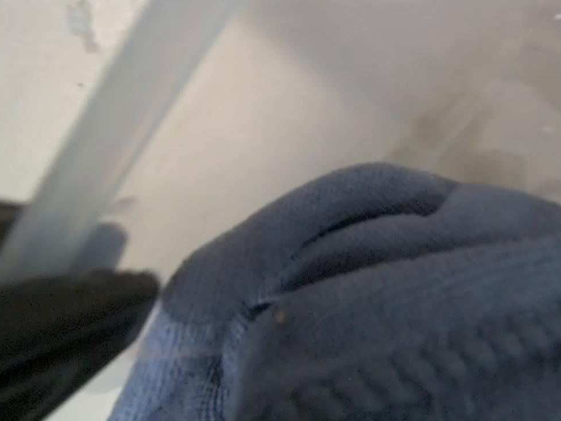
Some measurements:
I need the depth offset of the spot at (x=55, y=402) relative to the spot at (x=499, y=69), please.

-2.9 cm

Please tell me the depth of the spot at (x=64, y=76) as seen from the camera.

19.1 cm

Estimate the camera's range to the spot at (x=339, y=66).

14.1 cm

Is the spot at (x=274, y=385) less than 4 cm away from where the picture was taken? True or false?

false

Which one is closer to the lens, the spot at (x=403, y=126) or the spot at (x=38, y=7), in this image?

the spot at (x=403, y=126)

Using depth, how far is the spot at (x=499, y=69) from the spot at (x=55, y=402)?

14.4 cm

